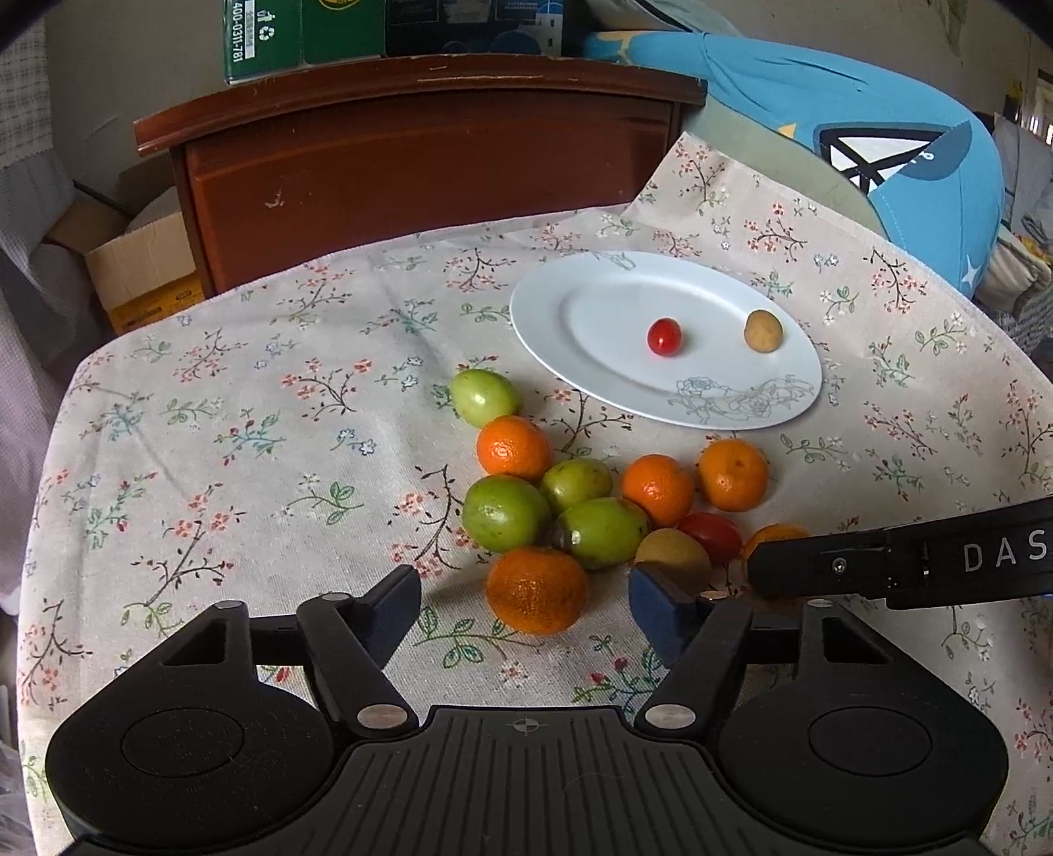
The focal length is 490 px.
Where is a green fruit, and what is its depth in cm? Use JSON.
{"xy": [506, 512], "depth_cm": 17.5}
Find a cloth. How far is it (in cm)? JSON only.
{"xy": [268, 447], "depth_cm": 22.2}
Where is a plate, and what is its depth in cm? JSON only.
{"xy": [583, 313], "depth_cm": 31.0}
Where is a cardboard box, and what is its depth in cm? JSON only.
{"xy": [144, 278], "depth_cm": 36.0}
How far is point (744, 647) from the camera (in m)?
0.084
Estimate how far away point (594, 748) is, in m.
0.054
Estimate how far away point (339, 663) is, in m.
0.071
